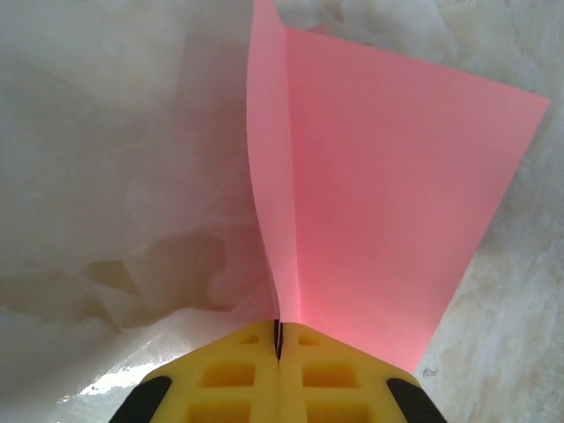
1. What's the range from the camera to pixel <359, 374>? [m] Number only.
0.066
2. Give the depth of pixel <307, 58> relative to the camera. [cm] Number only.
11.5
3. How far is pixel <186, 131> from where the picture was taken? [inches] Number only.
3.9
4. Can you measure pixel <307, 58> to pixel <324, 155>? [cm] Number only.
3.3
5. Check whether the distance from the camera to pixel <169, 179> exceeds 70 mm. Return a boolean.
True
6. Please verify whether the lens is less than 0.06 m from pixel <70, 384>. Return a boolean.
False
